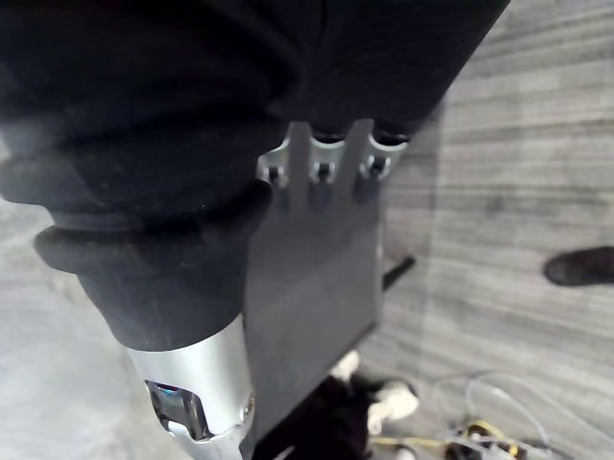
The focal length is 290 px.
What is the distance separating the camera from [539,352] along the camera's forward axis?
589 millimetres

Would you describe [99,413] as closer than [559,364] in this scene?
Yes

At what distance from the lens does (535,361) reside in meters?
0.599

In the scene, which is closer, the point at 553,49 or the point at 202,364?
the point at 202,364

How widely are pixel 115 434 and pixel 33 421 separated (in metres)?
0.067

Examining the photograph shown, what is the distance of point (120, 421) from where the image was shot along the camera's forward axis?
248 mm

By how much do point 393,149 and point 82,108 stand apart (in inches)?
5.19

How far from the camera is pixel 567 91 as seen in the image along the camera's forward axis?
1.468ft

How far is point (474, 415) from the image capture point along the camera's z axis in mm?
736

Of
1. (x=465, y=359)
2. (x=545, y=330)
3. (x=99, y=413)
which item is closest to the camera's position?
(x=99, y=413)

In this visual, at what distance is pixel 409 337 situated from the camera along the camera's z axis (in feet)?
2.629

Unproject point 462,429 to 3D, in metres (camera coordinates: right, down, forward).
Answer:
(0.431, 0.502, 0.767)

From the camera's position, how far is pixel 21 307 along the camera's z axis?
18.7 cm

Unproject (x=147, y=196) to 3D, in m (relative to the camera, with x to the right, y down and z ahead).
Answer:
(-0.026, -0.007, 0.048)

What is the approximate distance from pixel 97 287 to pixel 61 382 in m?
0.229

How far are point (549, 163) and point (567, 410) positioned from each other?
0.509m

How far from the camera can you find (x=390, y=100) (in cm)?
8.2

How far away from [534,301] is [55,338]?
734 mm

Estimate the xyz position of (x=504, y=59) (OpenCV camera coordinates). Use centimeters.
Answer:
(34.4, -30.8, 48.6)

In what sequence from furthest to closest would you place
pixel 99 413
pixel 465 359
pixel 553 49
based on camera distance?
pixel 465 359
pixel 553 49
pixel 99 413

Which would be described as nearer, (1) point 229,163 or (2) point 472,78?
(1) point 229,163

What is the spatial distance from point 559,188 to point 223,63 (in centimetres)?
64.0

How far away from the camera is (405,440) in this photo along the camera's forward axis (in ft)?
3.063
